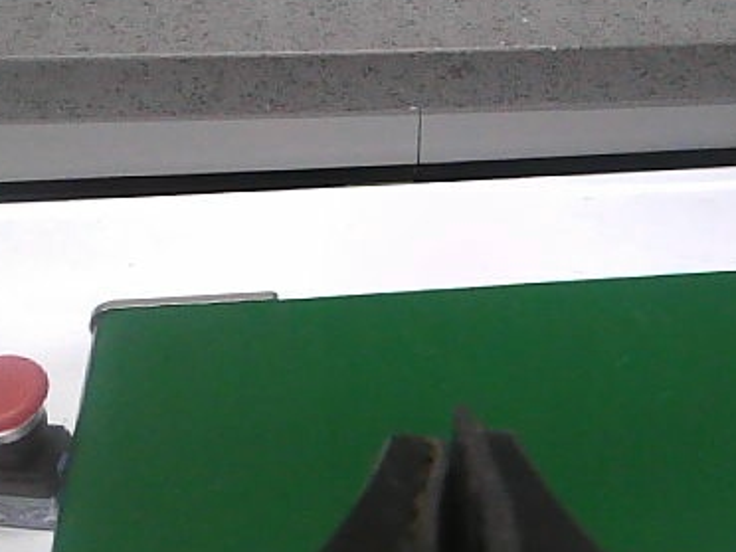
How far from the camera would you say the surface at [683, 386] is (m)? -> About 0.394 metres.
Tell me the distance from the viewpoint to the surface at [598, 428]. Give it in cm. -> About 38.0 centimetres.
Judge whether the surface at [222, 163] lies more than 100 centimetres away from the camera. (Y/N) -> N.
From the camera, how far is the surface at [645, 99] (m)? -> About 0.577 metres.
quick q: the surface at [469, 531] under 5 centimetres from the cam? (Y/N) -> N.
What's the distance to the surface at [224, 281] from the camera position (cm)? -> About 54.5 centimetres.
